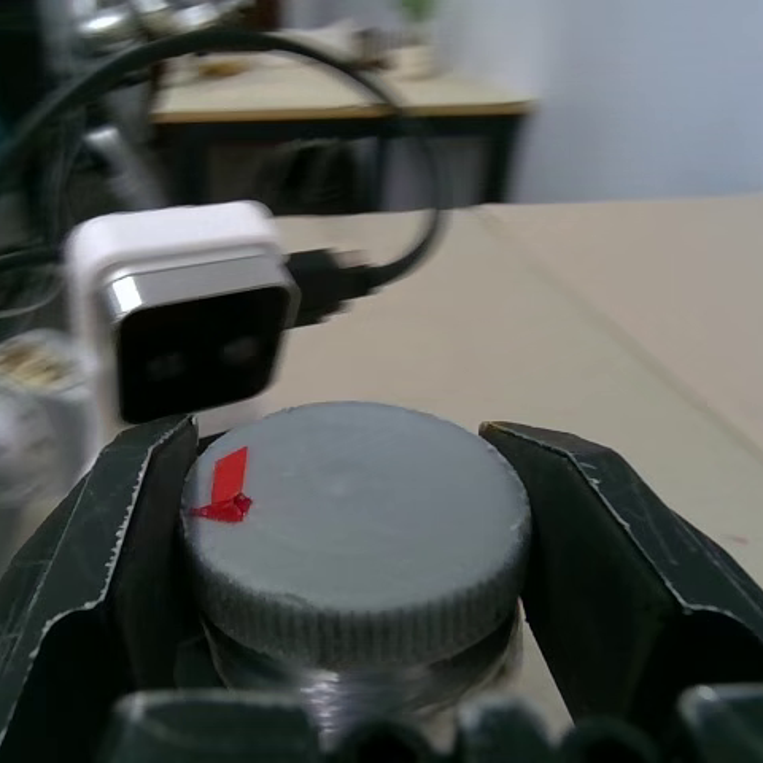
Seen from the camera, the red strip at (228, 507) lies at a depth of 0.080 m.
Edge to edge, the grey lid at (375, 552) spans 0.042 m.
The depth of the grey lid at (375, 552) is 0.073 m.
